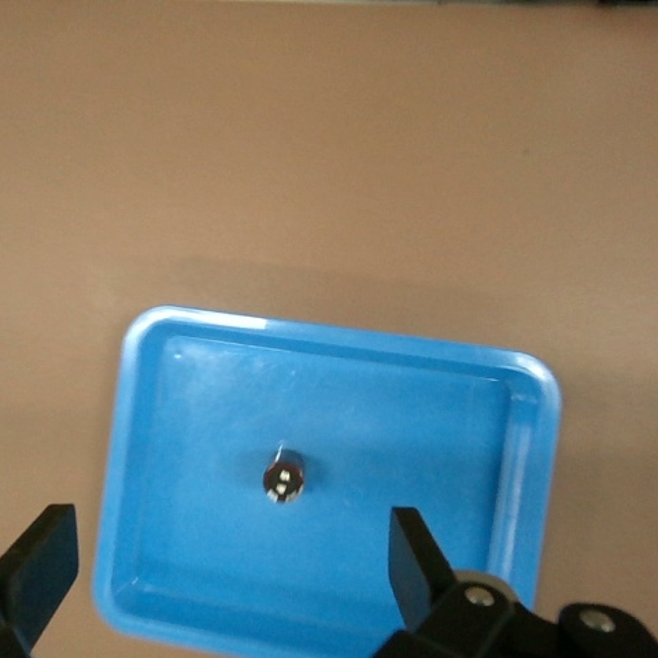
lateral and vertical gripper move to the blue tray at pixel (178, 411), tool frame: left 63 mm and down 27 mm
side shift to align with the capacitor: right 23 mm
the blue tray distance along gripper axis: 278 mm
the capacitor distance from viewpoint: 390 mm
